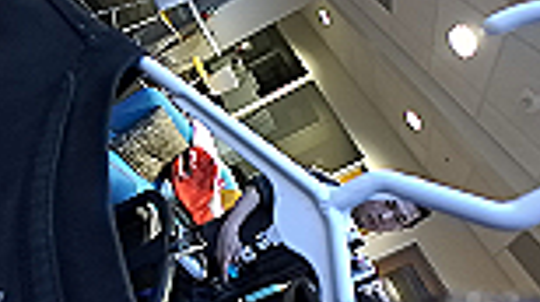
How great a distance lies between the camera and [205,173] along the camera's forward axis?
6.333 feet

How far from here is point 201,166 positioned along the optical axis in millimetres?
1955

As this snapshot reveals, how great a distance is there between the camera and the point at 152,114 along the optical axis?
5.390 ft

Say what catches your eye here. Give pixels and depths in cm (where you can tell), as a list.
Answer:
- blue sofa (138, 114): 160.2 cm
- white hanger (320, 201)

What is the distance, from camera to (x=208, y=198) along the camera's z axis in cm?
183.4

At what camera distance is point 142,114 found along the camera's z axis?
1612 millimetres

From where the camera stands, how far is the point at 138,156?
1.588 m
